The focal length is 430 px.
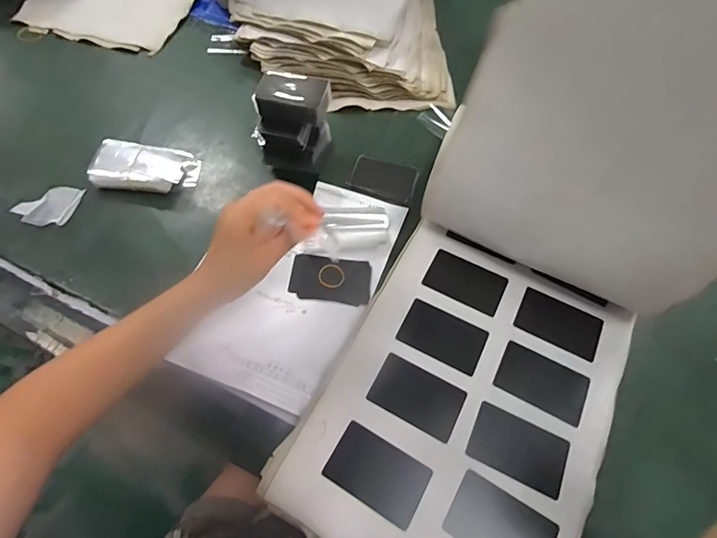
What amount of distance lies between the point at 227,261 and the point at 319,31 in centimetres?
49.2

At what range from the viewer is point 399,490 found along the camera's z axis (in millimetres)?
370

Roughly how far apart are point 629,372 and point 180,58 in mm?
821

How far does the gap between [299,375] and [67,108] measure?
564 millimetres

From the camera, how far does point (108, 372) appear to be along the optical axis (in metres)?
0.370

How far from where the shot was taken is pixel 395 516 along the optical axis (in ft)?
1.180

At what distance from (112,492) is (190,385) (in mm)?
306

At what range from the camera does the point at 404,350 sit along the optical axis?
43.4cm

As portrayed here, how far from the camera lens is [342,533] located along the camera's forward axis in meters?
0.355

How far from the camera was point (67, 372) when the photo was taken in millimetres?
369

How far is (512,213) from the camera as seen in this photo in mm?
415

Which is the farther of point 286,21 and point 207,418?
point 207,418

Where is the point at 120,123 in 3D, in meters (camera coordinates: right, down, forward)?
(-0.352, -0.215, 0.632)

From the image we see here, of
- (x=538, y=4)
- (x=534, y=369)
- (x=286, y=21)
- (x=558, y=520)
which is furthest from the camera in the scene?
(x=286, y=21)

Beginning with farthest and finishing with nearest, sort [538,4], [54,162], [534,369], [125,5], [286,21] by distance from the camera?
[125,5] > [286,21] > [54,162] > [534,369] > [538,4]

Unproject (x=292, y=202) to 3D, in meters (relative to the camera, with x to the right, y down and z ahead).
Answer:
(-0.057, -0.057, 0.368)

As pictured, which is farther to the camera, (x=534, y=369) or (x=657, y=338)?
(x=657, y=338)

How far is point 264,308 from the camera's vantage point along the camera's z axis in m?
0.494

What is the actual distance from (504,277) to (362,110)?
356 millimetres

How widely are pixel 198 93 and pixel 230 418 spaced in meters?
0.834

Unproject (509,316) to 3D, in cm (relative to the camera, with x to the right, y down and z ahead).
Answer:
(16.1, 5.0, 45.4)

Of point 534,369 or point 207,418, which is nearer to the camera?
point 534,369

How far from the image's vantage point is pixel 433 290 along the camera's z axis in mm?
469
